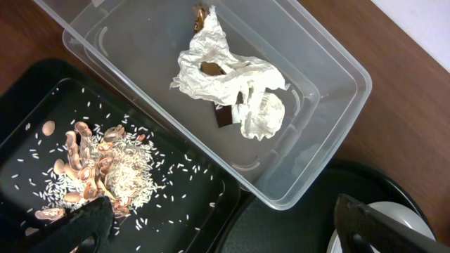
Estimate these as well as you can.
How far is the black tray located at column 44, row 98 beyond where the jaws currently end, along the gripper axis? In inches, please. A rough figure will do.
Approx. 7 in.
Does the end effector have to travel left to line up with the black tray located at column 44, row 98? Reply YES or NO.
YES.
